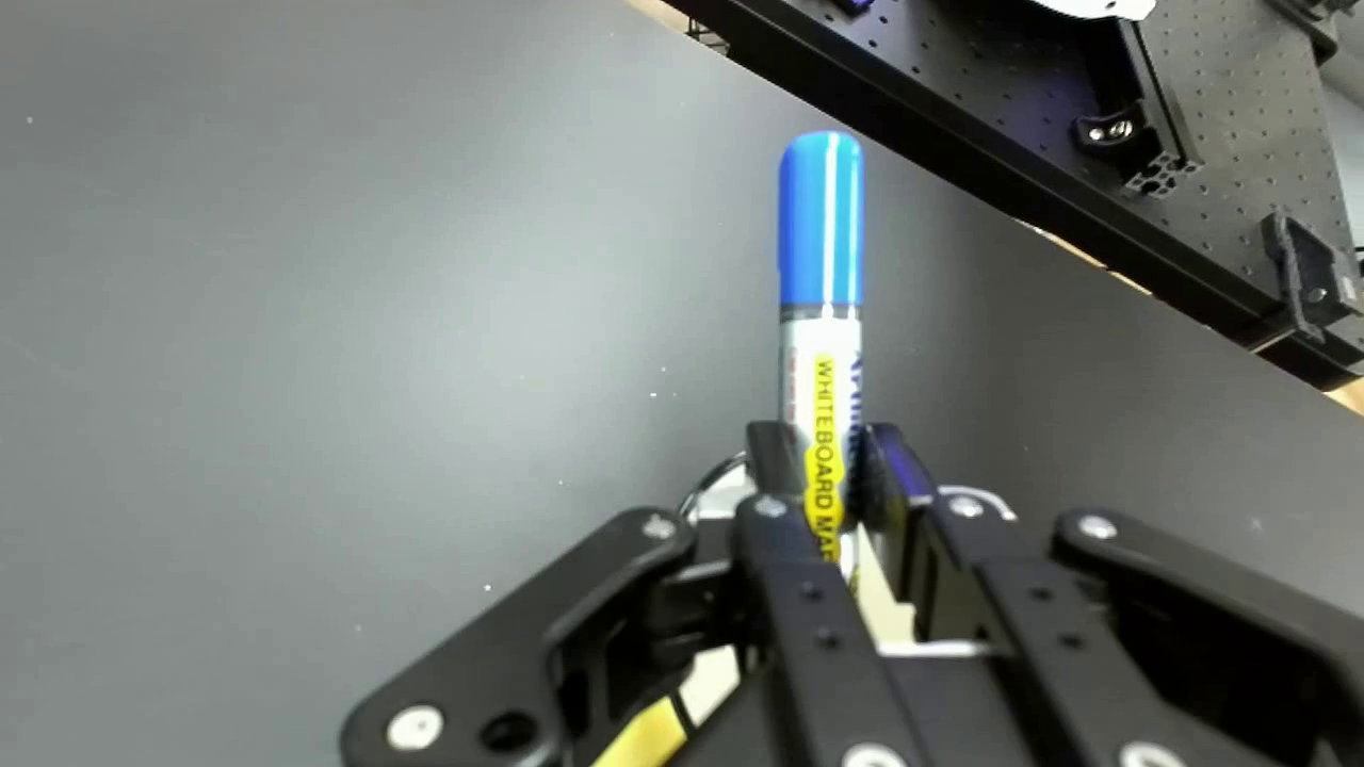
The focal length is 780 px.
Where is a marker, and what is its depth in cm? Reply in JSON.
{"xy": [822, 161], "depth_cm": 17.4}
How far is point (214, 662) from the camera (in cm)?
21.5
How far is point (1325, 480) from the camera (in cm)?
41.4
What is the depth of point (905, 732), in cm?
7.2
